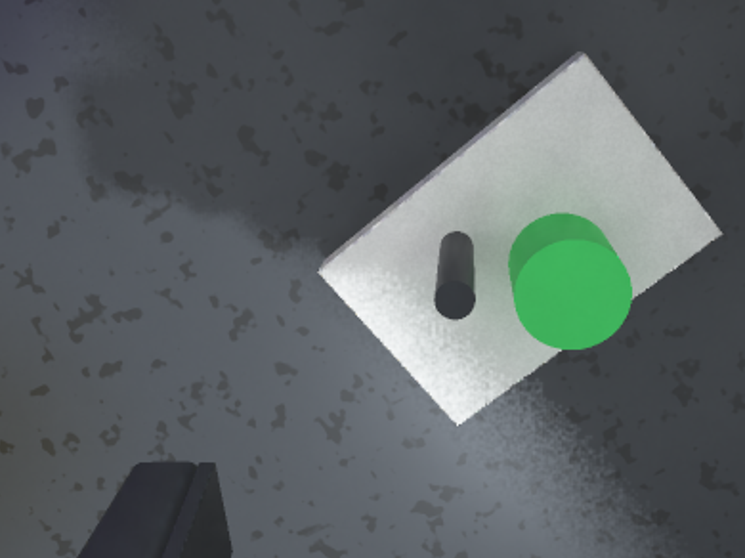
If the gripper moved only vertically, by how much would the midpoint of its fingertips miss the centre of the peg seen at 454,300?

around 1.9 centimetres

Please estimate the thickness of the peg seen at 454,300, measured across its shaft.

around 0.7 centimetres

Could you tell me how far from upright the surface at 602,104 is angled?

around 90 degrees

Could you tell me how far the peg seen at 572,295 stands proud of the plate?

around 2.2 centimetres

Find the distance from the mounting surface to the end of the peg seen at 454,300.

around 3.5 centimetres

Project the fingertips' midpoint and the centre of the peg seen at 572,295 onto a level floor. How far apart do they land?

around 1.9 centimetres

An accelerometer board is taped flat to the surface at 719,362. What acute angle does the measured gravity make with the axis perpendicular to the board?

around 0 degrees

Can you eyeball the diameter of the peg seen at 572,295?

around 2.3 centimetres

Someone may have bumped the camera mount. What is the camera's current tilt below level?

around 71 degrees

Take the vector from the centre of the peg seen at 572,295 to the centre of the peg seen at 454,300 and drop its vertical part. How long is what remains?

around 2.3 centimetres

